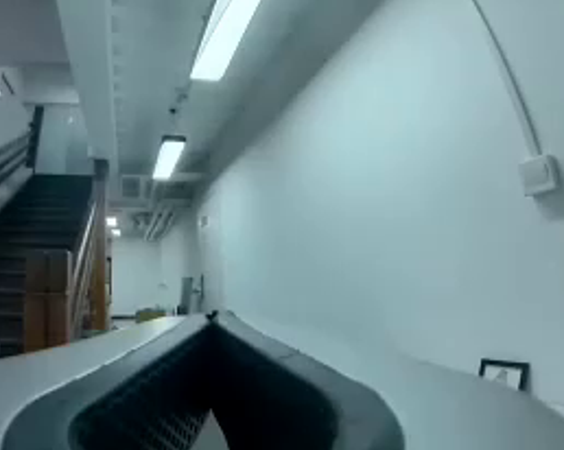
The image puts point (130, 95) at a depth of 229 cm.
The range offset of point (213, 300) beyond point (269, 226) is 149 cm.
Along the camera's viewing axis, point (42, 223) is 302 cm out.
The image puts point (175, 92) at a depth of 239 cm.
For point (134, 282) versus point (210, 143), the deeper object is point (134, 282).
